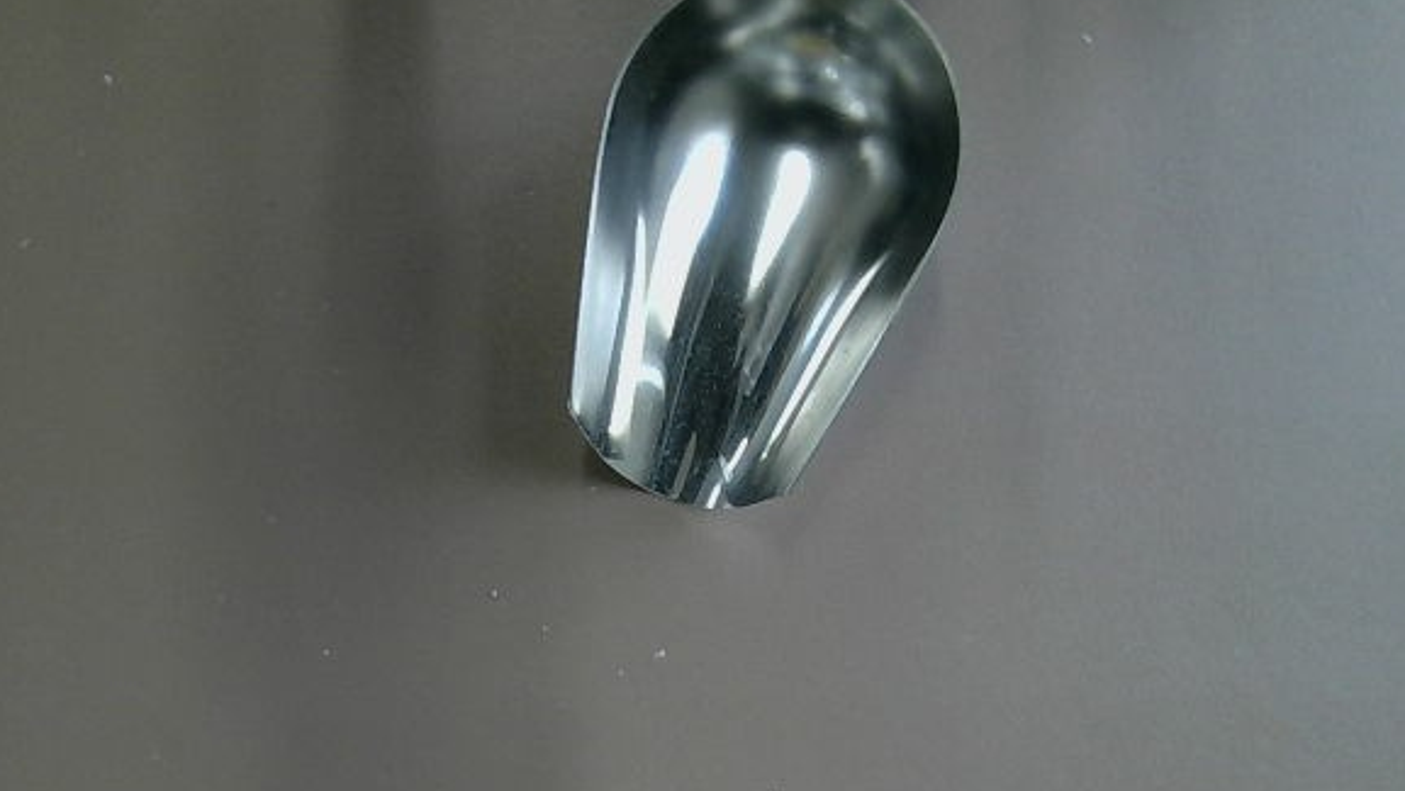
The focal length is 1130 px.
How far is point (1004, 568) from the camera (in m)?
0.34
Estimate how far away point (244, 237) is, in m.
0.34
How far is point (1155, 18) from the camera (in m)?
0.34
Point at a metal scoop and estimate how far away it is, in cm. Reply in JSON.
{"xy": [777, 161], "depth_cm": 31.3}
